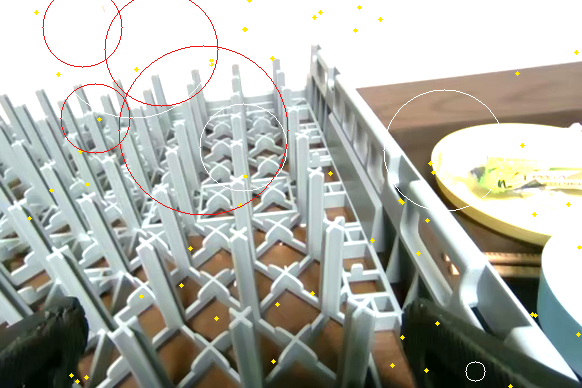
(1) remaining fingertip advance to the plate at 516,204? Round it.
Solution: 0.20 m
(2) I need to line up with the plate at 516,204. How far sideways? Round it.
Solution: right by 0.25 m
